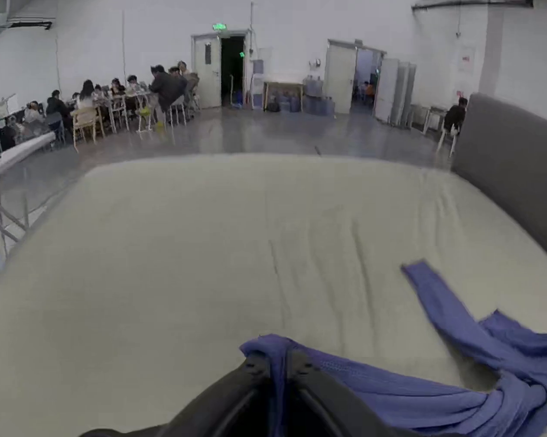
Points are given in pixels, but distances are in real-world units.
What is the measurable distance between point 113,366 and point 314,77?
23.524 feet

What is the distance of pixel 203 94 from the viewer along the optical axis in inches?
244.17

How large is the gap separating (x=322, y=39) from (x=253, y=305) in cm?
735.0

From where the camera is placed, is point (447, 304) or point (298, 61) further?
point (298, 61)

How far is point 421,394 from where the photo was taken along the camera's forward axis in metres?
0.172

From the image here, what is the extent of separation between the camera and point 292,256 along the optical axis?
1.725 ft

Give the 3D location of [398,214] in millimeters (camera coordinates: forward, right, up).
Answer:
(710, 391, 21)

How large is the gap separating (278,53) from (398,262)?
6.908 meters

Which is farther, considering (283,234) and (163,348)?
(283,234)

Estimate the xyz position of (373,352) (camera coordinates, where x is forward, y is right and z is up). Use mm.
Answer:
(331, 161, -211)

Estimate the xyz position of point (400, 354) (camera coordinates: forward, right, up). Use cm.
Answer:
(32.4, 20.9, -21.9)

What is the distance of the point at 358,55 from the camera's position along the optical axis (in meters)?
6.048

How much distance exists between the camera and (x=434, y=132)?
20.373 ft

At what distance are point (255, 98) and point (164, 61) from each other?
280.7 centimetres

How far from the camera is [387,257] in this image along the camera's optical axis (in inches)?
20.93

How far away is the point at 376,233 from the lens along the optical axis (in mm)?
611

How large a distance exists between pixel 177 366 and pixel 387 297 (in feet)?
1.298

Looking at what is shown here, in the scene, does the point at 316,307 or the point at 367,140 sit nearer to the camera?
the point at 316,307

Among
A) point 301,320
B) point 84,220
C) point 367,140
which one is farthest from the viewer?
point 367,140

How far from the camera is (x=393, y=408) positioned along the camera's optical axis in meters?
0.166

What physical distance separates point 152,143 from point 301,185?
3317 mm

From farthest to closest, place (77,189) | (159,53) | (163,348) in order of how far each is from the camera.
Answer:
1. (159,53)
2. (77,189)
3. (163,348)

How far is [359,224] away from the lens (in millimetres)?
644
